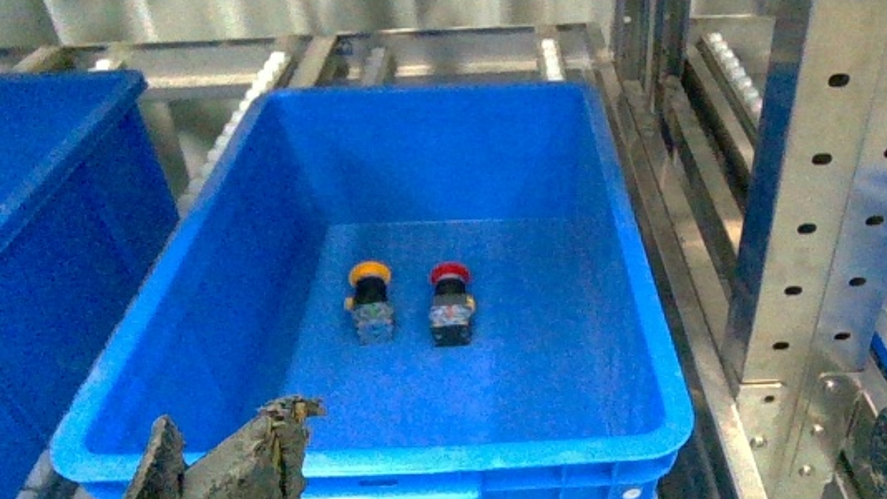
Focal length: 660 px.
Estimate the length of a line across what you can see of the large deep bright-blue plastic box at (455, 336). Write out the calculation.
True span ~ 32.1 cm
Endpoints: (111, 345), (667, 331)
Span in the image = sqrt((667 - 111)**2 + (345 - 331)**2) = 556 px
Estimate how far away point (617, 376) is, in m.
0.475
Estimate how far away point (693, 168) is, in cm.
88.9
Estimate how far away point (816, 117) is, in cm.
37.1
